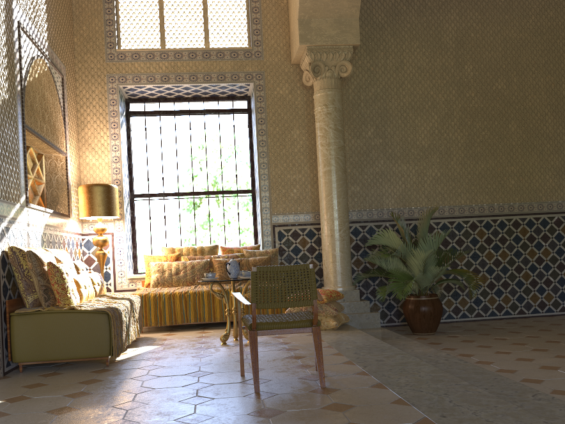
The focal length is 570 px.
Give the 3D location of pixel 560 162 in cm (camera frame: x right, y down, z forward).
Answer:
(620, -110, 1290)

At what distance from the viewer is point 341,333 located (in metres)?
8.99

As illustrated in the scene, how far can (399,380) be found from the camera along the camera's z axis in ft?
18.3

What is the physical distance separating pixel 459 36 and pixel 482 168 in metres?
2.94

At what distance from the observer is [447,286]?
40.5 feet

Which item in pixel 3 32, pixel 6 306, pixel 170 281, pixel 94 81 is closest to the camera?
pixel 6 306

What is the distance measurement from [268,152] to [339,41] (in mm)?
2619

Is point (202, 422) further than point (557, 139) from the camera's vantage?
No

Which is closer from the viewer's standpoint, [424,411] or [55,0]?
[424,411]

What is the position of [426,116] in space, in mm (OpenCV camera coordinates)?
(3142, -2081, 12589)

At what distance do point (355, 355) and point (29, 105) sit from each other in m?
5.97

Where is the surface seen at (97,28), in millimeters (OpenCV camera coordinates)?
(-3824, -3780, 11861)

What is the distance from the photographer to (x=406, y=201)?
40.6ft

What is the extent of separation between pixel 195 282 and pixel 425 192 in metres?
5.36

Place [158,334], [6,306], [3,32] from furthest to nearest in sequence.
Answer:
[158,334] > [3,32] > [6,306]

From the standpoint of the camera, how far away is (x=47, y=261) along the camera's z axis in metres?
7.31

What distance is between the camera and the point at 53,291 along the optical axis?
7.17m

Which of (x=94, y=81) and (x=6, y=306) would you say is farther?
(x=94, y=81)

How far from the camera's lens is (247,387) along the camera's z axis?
5531mm

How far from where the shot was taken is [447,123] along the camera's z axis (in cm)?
1265

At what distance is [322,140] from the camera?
1140 cm

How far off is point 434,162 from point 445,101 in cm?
137

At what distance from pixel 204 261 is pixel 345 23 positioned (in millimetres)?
5417
